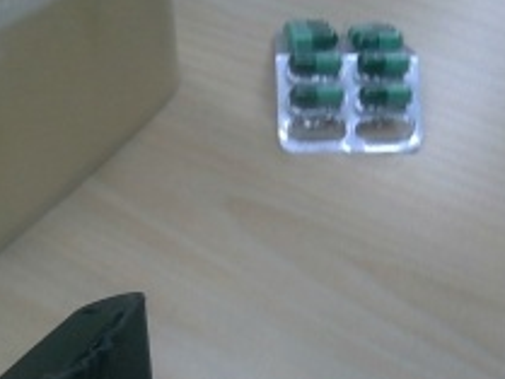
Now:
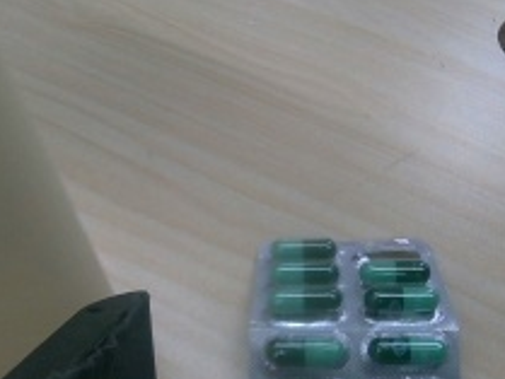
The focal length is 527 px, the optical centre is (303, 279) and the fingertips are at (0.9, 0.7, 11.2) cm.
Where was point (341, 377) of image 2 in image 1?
[339, 83]
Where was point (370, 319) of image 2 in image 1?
[357, 50]
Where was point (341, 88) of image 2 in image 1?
out of view
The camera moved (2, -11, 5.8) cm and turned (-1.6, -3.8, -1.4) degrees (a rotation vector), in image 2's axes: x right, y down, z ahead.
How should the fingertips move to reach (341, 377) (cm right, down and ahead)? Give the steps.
In image 1: (339, 83)
Lens distortion: small
Corrected for the turn = (339, 83) rotated by (1.6, 3.8, 1.4) degrees = (380, 66)
Parallax in y = 66 - 377 = -311 px
Pixels from centre = 66 - 279 = -213 px
Depth = (focal length · move down - pixels from centre · move ahead) / parallax = (527 · (-11) - (-213) · 5.8) / (-311) = (-5797 - (-1235.4)) / (-311) = -4561.6 / (-311) = 14.7 cm
Right of the camera = (x - centre x) · depth / focal length = (341 - 303) · 14.7 / 527 = 1.1 cm
Down from the camera = (y - centre y) · depth / focal length = (377 - 279) · 14.7 / 527 = 2.7 cm
Offset = (right, down, depth) - fingertips = (1.1, 2.7, 14.7) - (0.9, 0.7, 11.2) = (0.2, 2.0, 3.5) cm
Between the fingers? no
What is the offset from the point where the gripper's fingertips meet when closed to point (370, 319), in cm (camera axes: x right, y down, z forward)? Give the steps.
In image 1: (357, 50)
Lens distortion: small
Corrected for the turn = (357, 50) rotated by (1.6, 3.8, 1.4) degrees = (399, 32)
Parallax in y = 32 - 319 = -287 px
Pixels from centre = 32 - 279 = -247 px
Depth = (focal length · move down - pixels from centre · move ahead) / parallax = (527 · (-11) - (-247) · 5.8) / (-287) = (-5797 - (-1432.6)) / (-287) = -4364.4 / (-287) = 15.2 cm
Right of the camera = (x - centre x) · depth / focal length = (370 - 303) · 15.2 / 527 = 1.9 cm
Down from the camera = (y - centre y) · depth / focal length = (319 - 279) · 15.2 / 527 = 1.2 cm
Offset = (right, down, depth) - fingertips = (1.9, 1.2, 15.2) - (0.9, 0.7, 11.2) = (1.0, 0.5, 4.0) cm
Between the fingers? no
